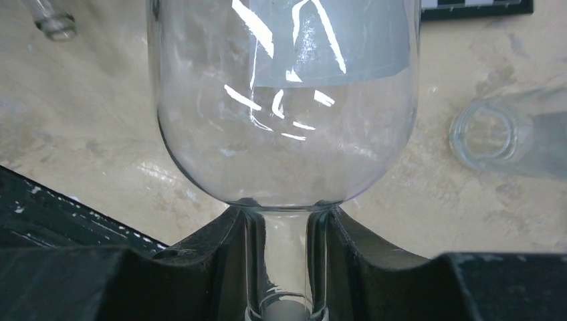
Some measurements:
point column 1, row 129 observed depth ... 345mm
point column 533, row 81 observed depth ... 382mm
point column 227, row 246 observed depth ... 82mm
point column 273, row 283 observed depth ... 106mm
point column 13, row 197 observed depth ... 348mm
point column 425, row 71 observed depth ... 371mm
